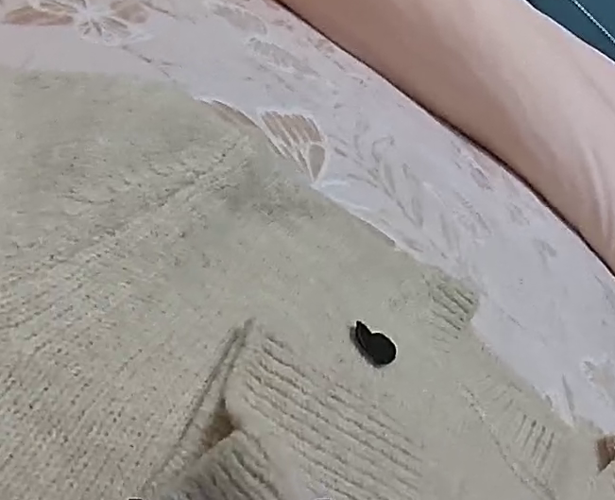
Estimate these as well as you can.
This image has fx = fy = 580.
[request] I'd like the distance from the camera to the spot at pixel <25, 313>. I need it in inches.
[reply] 4.9in.
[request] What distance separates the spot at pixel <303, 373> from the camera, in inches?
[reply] 6.7in.
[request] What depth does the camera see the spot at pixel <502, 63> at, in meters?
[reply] 0.598m.
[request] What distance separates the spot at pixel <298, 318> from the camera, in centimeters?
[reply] 18.9cm.
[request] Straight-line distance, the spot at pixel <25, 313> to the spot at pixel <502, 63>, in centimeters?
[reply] 59.5cm.
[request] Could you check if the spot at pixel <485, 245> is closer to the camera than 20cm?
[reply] No.
